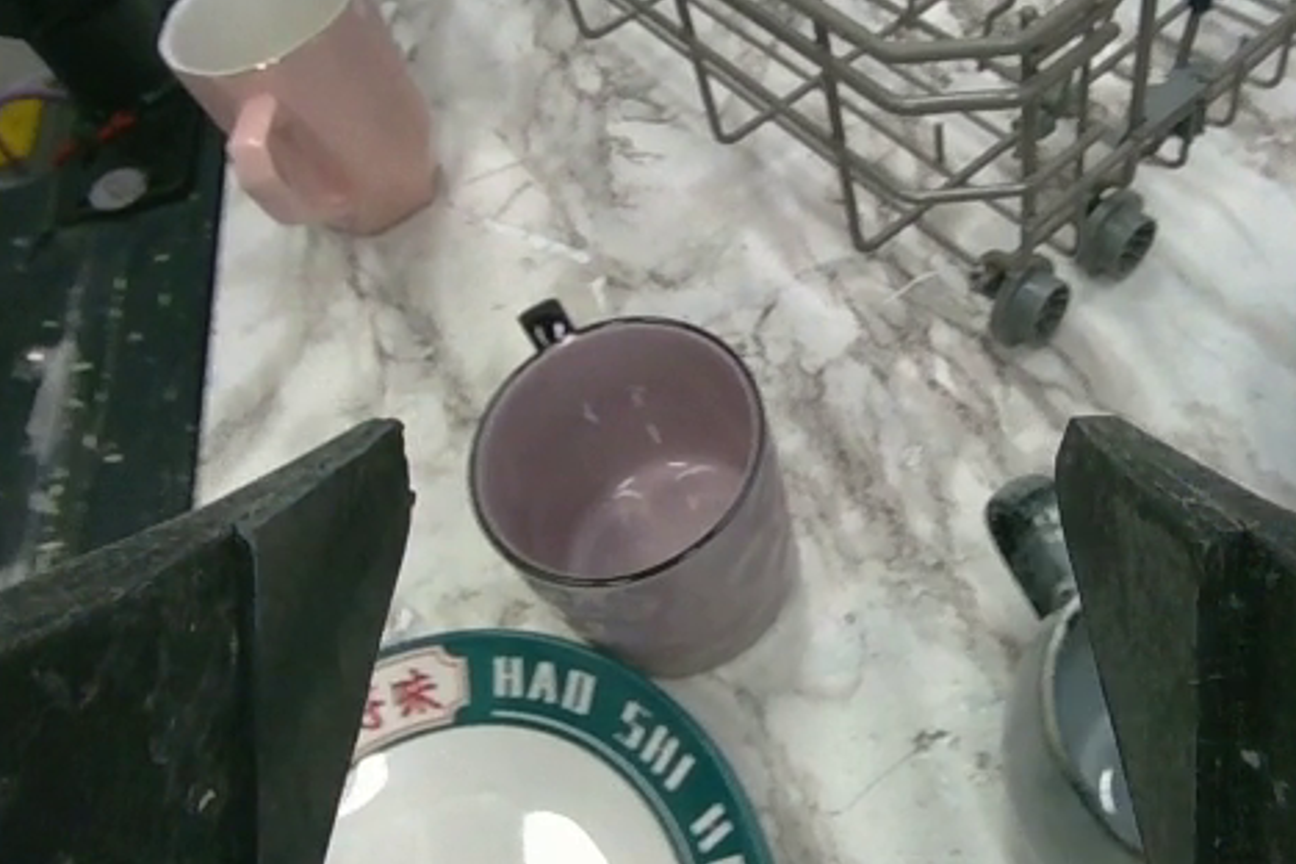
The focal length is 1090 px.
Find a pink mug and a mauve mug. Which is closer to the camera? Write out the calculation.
Pink mug: at (308, 148), depth ≈ 44.2 cm
Mauve mug: at (627, 486), depth ≈ 39.3 cm
Depths: 39.3 < 44.2
Answer: mauve mug
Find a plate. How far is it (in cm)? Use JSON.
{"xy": [541, 812], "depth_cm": 32.8}
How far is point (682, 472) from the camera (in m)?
0.395
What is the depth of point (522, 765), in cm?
33.5
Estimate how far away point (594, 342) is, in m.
0.344
